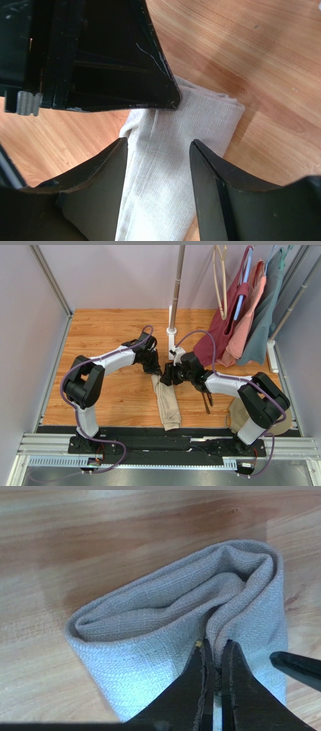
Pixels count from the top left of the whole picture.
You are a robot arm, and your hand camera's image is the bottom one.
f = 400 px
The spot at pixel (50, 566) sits 15.2 centimetres from the camera.
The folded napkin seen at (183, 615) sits 15.5 centimetres from the camera.
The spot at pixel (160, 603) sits 16.9 centimetres from the camera.
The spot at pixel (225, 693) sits 9.4 centimetres from the camera.
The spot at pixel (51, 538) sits 14.6 centimetres from the camera.
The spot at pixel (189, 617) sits 15.4 centimetres from the camera.
